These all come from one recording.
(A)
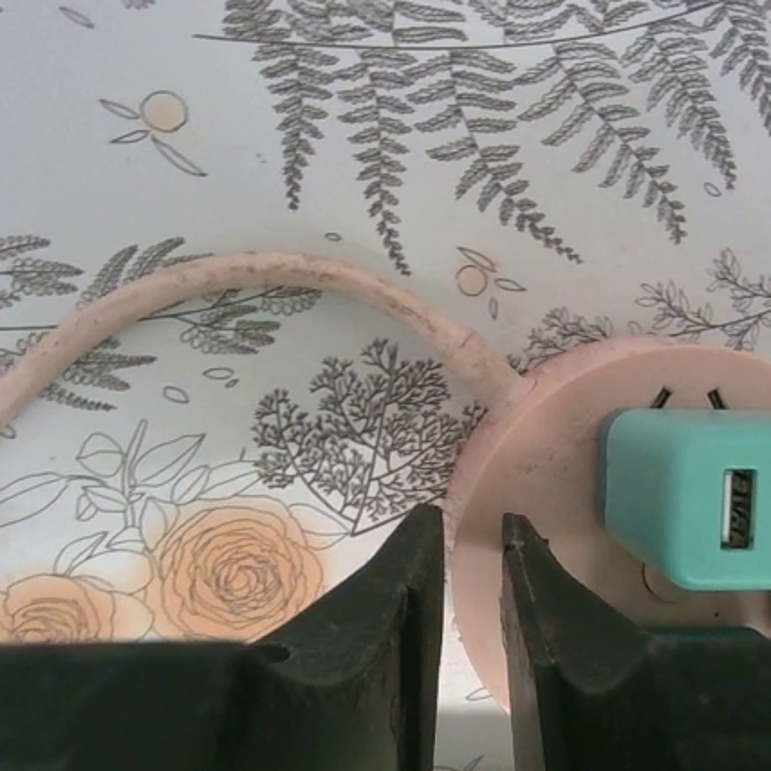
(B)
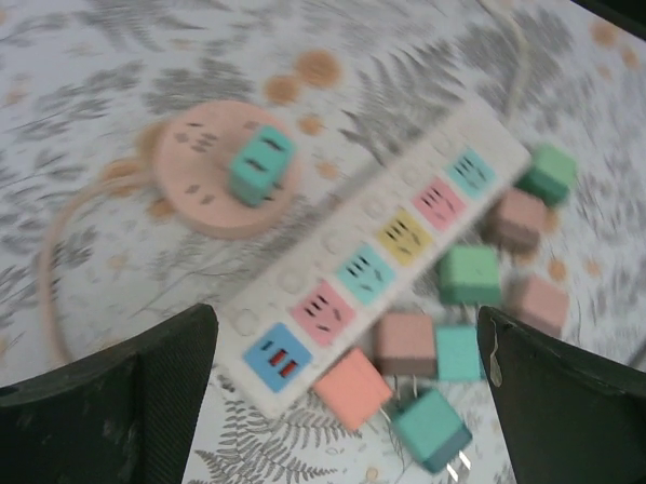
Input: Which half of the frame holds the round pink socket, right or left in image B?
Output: left
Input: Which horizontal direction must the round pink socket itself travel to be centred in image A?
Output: left
